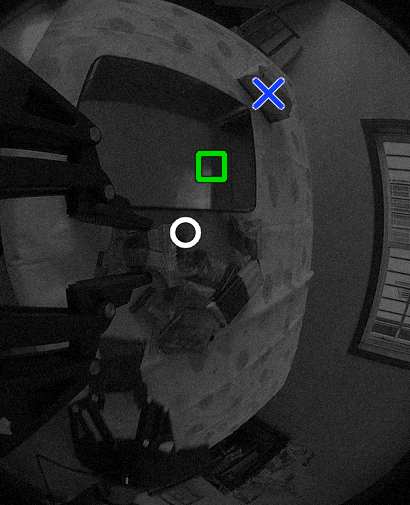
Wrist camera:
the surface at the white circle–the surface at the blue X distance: 34.4 cm
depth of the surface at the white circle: 24.3 cm
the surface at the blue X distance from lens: 28.0 cm
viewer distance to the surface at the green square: 26.8 cm
